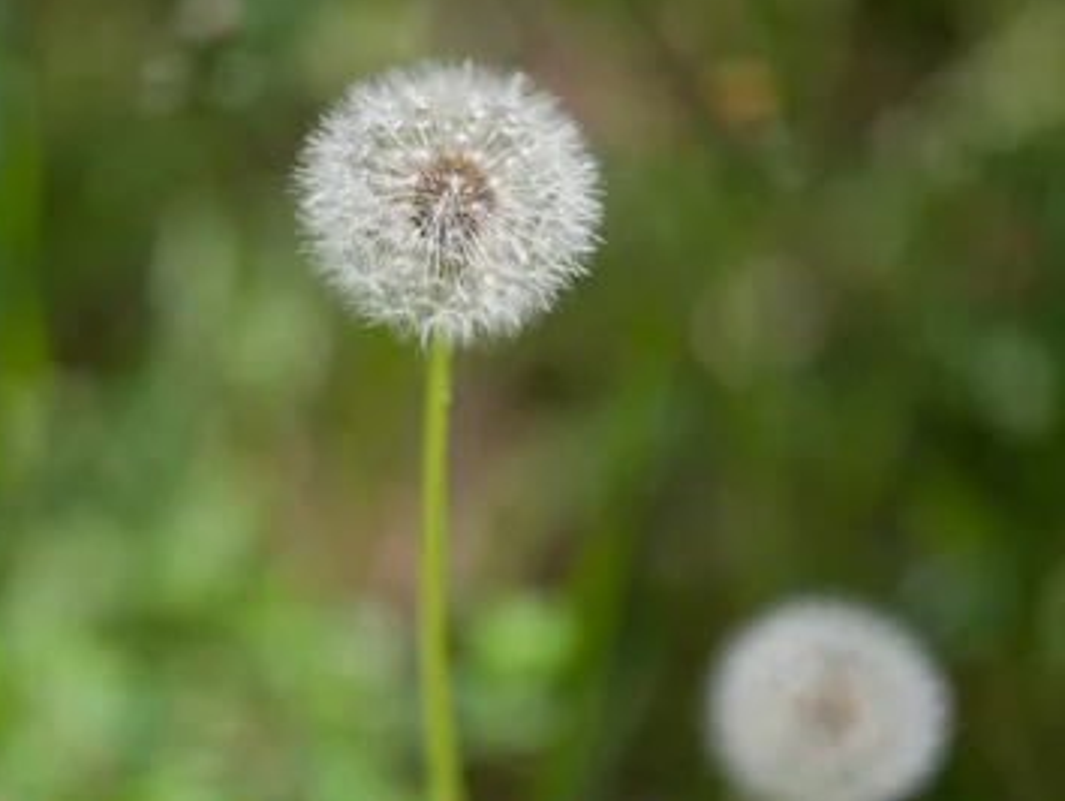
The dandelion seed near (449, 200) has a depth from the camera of 468 mm.
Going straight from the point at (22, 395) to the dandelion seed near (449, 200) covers 237 mm.
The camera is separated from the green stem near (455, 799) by 552 mm.
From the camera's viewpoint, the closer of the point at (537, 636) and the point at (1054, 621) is the point at (537, 636).
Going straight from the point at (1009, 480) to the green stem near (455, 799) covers 193 mm.
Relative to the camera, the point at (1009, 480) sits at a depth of 697 mm.
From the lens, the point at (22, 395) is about 686 mm away.
